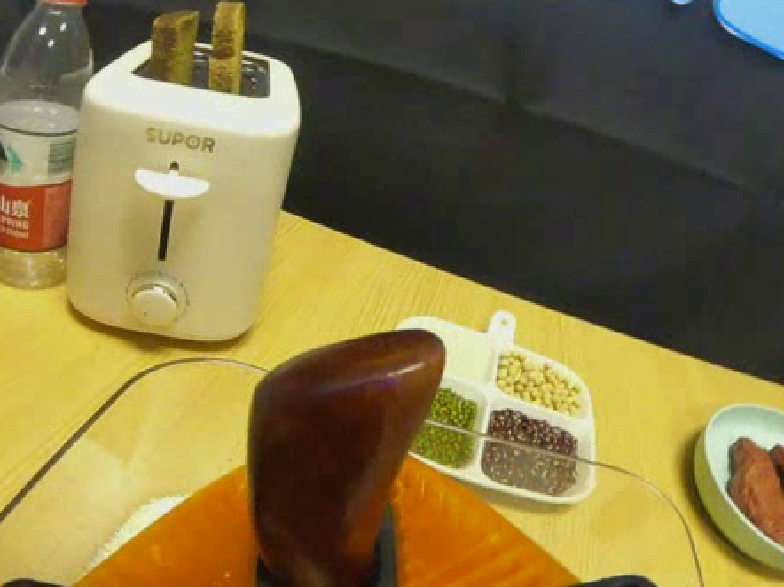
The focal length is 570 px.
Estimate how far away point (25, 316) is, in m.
0.322
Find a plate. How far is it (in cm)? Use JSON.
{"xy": [754, 422], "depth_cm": 35.5}
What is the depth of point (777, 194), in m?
0.500
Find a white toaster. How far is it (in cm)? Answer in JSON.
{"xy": [187, 148], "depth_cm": 27.0}
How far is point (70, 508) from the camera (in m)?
0.210
